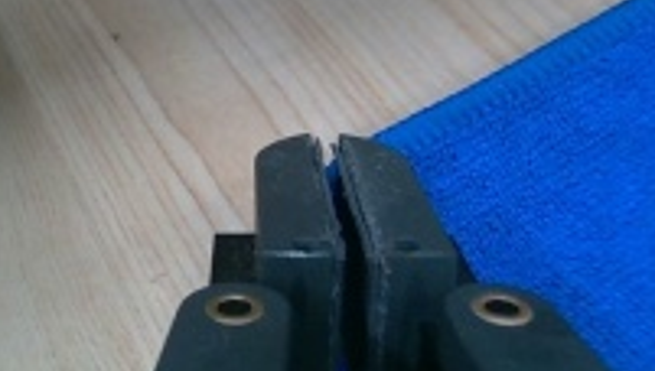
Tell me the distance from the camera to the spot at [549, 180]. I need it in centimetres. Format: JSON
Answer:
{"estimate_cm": 14.3}
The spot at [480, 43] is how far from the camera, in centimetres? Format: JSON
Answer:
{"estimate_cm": 16.1}
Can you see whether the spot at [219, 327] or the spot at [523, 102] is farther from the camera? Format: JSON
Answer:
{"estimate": "spot at [523, 102]"}
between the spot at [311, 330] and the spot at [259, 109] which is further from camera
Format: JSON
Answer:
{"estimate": "spot at [259, 109]"}
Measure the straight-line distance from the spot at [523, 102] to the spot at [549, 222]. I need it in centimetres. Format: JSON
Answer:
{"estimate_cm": 2.8}
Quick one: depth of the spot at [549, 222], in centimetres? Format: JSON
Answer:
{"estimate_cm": 13.8}
